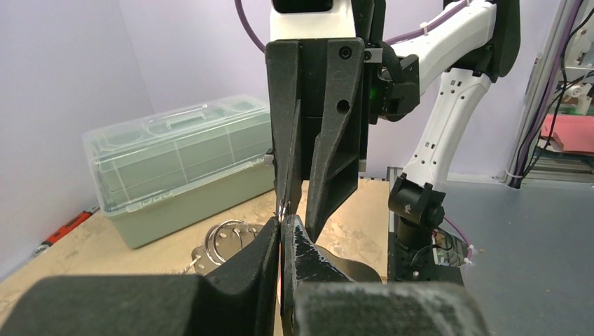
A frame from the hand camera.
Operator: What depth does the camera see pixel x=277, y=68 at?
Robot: Estimated at 18.7 cm.
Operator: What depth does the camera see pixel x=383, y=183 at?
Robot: Estimated at 79.5 cm.
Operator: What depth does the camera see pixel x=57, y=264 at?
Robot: Estimated at 59.6 cm.
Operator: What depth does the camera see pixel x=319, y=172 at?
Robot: Estimated at 16.6 cm.
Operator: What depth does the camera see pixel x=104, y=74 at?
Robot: Estimated at 78.5 cm.
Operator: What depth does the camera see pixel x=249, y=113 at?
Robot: Estimated at 67.8 cm.
